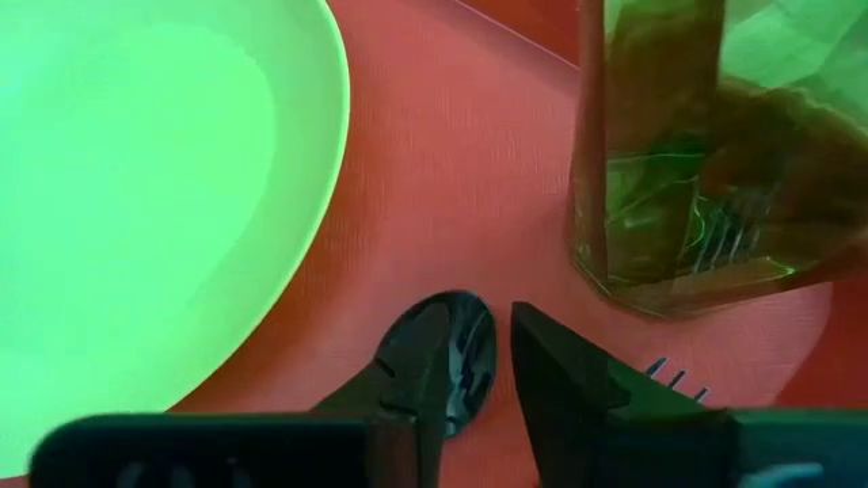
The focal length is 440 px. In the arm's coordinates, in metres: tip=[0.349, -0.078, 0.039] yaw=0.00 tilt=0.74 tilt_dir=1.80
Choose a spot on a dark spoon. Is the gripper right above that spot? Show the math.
Dark spoon: pixel (461, 344)
Spot straight below the gripper: (497, 340)
Offset right in the picture ≈ -0.011 m
Offset up in the picture ≈ -0.001 m
Picture right, in the arm's axes = (cos(yaw), sin(yaw)) = (cos(0.00), sin(0.00)) = (1.000, 0.000)
Picture up, in the arm's axes = (-sin(yaw), cos(yaw)) = (0.000, 1.000)
Move = offset right × picture right + offset up × picture up = -0.011 × (1.000, 0.000) + (-0.001) × (0.000, 1.000) = (-0.011, -0.001) m
Target = tip + move = (0.349, -0.078) + (-0.011, -0.001) = (0.338, -0.079) m
Distance to move = √((-0.011)² + (-0.001)²) = 0.011 m
Lined up (within 0.02 m)? 0.011 < 0.02, so yes
